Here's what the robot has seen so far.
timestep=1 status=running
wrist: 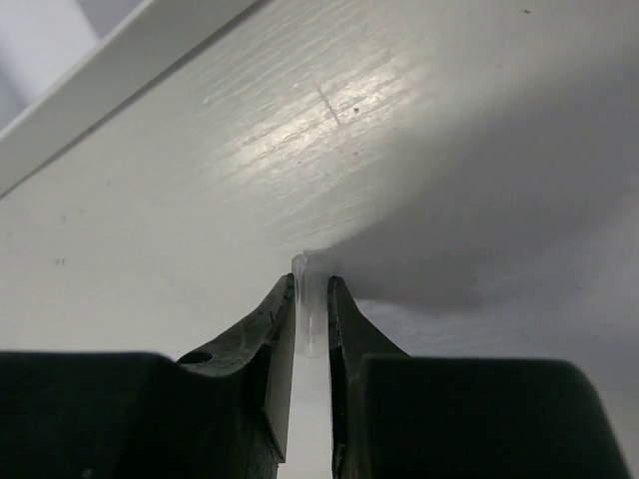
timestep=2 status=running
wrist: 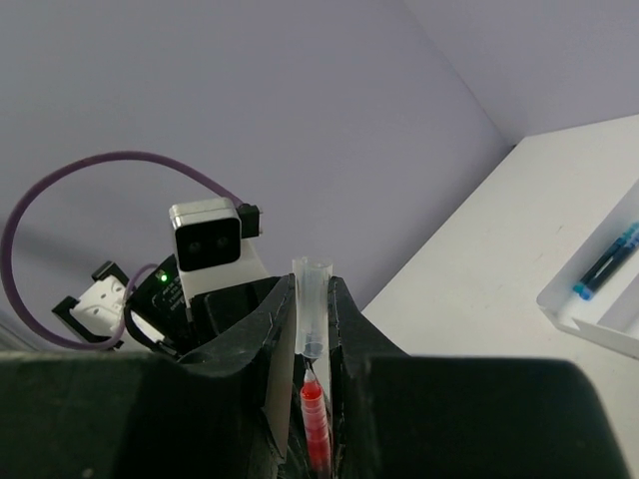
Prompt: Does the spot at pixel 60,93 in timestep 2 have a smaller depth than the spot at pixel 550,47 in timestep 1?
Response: No

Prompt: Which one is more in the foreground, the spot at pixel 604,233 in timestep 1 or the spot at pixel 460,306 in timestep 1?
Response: spot at pixel 604,233 in timestep 1

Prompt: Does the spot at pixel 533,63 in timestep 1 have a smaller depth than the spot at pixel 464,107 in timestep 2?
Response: Yes

